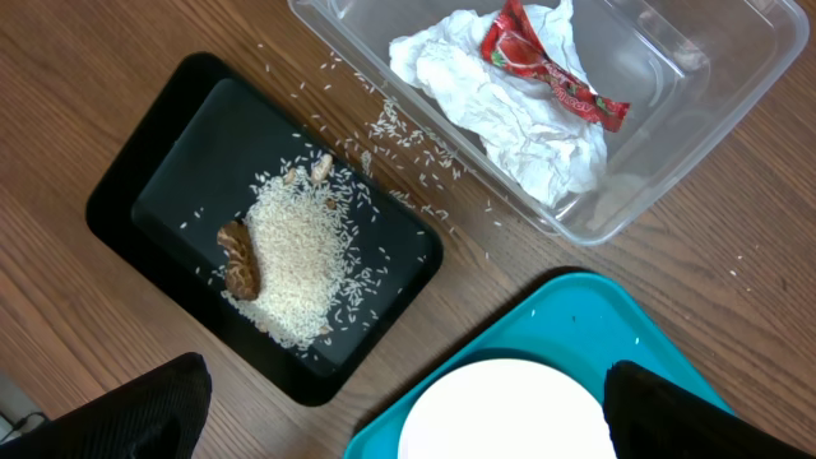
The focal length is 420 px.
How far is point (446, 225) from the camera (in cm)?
36.3
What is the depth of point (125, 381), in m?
0.397
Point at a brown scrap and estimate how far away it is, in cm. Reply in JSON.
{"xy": [242, 278], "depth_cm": 35.6}
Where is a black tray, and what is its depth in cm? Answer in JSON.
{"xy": [213, 138], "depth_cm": 37.3}
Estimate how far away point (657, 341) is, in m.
0.346
